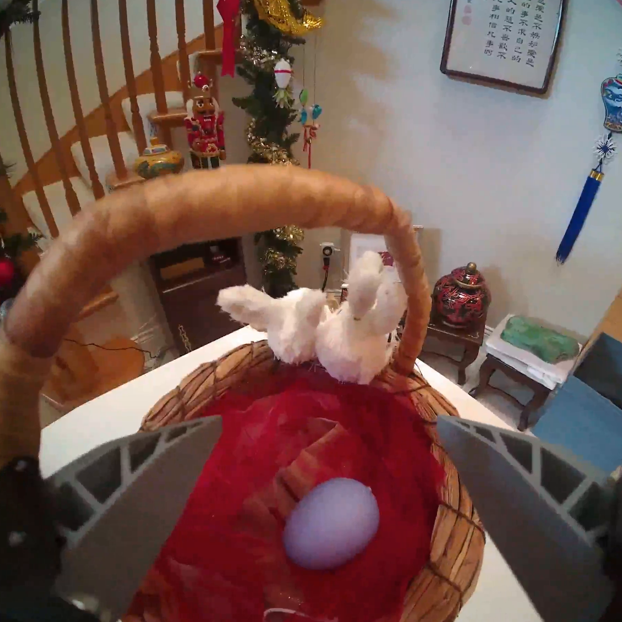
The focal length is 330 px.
Report the point-to-point distance between the blue square box at 600,421 and the lavender easter egg at 331,522. Report lengths in cm.
Answer: 122.6
Need to know the nearer one: the blue square box at 600,421 or the lavender easter egg at 331,522.
Answer: lavender easter egg
Determine whether the lavender easter egg at 331,522 is narrower than 7 cm. Return a boolean.
Answer: True
